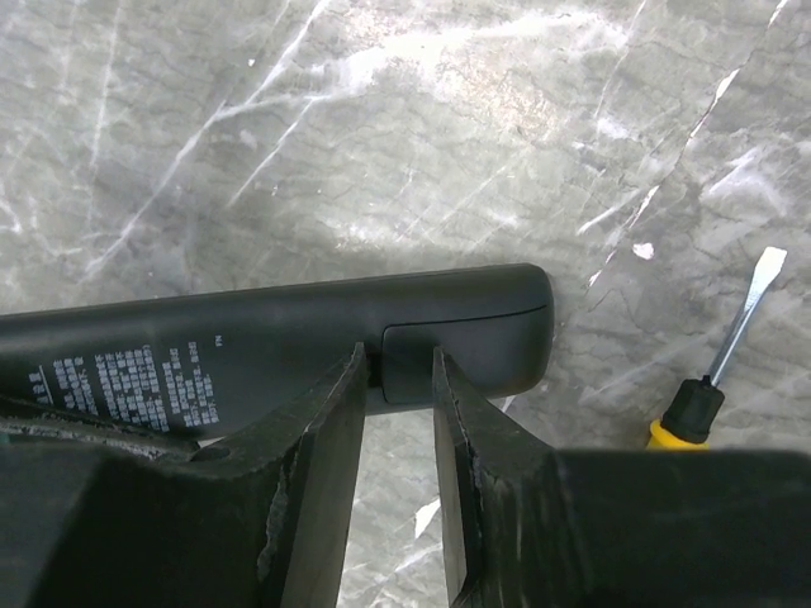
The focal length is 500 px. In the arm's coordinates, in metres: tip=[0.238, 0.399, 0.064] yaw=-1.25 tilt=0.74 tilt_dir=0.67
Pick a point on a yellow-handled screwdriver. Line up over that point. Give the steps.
Yellow-handled screwdriver: pixel (710, 393)
Spot straight below the gripper: (399, 360)
Gap right in the picture: about 0.095 m
Gap up in the picture: about -0.014 m
Picture right, in the arm's axes = (cos(yaw), sin(yaw)) = (cos(-1.25), sin(-1.25)) = (0.315, -0.949)
Picture up, in the arm's axes = (-sin(yaw), cos(yaw)) = (0.949, 0.315)
Move = gap right * picture right + gap up * picture up = 0.095 * (0.315, -0.949) + (-0.014) * (0.949, 0.315) = (0.017, -0.095) m
New position = tip + move = (0.238, 0.399) + (0.017, -0.095) = (0.255, 0.304) m
Distance to move = sqrt(0.017^2 + (-0.095)^2) = 0.097 m
Already lined up (within 0.02 m)? 0.097 >= 0.02, so no
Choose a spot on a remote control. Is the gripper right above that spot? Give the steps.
Remote control: pixel (254, 342)
Spot straight below the gripper: (399, 360)
Gap right in the picture: about -0.039 m
Gap up in the picture: about 0.008 m
Picture right, in the arm's axes = (cos(yaw), sin(yaw)) = (cos(-1.25), sin(-1.25)) = (0.315, -0.949)
Picture up, in the arm's axes = (-sin(yaw), cos(yaw)) = (0.949, 0.315)
Move = gap right * picture right + gap up * picture up = -0.039 * (0.315, -0.949) + 0.008 * (0.949, 0.315) = (-0.005, 0.040) m
New position = tip + move = (0.238, 0.399) + (-0.005, 0.040) = (0.233, 0.439) m
Distance to move = sqrt((-0.005)^2 + 0.040^2) = 0.040 m
Lined up (within 0.02 m)? 0.040 >= 0.02, so no
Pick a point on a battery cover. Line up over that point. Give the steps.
Battery cover: pixel (475, 342)
Spot straight below the gripper: (399, 360)
Gap right in the picture: about 0.020 m
Gap up in the picture: about 0.004 m
Picture right, in the arm's axes = (cos(yaw), sin(yaw)) = (cos(-1.25), sin(-1.25)) = (0.315, -0.949)
Picture up, in the arm's axes = (-sin(yaw), cos(yaw)) = (0.949, 0.315)
Move = gap right * picture right + gap up * picture up = 0.020 * (0.315, -0.949) + 0.004 * (0.949, 0.315) = (0.010, -0.018) m
New position = tip + move = (0.238, 0.399) + (0.010, -0.018) = (0.248, 0.381) m
Distance to move = sqrt(0.010^2 + (-0.018)^2) = 0.021 m
Already lined up (within 0.02 m)? 0.021 >= 0.02, so no
